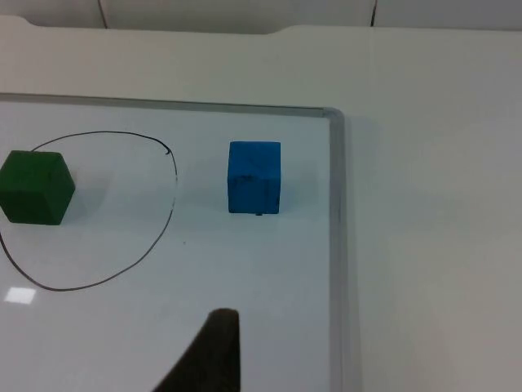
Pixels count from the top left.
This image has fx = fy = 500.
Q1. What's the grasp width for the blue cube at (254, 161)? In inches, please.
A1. 1.9 inches

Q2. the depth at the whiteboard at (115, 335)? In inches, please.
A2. 15.8 inches

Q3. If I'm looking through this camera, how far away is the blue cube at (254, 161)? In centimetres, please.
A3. 45.8 centimetres

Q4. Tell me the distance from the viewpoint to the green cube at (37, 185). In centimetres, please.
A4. 44.3 centimetres

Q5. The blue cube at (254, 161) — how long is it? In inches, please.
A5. 2.7 inches

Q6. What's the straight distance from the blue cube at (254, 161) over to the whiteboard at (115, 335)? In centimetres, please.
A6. 19.2 centimetres

